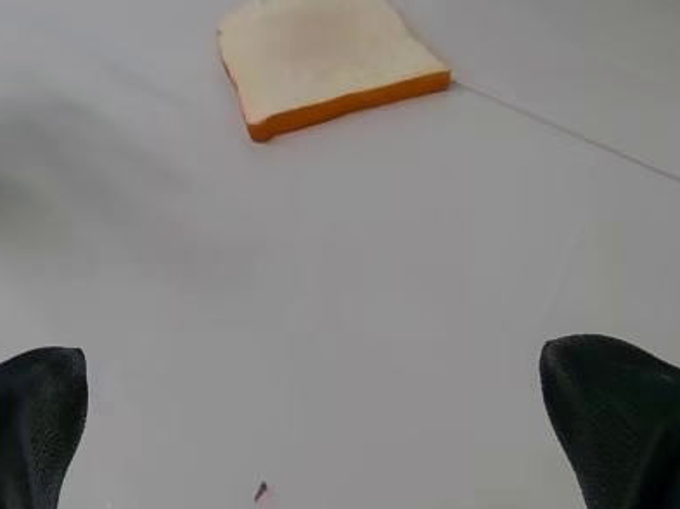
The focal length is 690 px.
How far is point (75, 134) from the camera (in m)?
0.38
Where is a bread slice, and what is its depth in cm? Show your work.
Pixel: (315, 52)
Opposite edges: (231, 77), (406, 26)
Span in the image = sqrt((406 - 231)^2 + (77 - 26)^2) = 182 px
True span ≈ 10.8 cm
Distance from the camera = focal length * true span / span in the image = 690 * 10.8 / 182 = 40.9 cm
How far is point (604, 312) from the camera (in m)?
0.25
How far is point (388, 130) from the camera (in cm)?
34.3
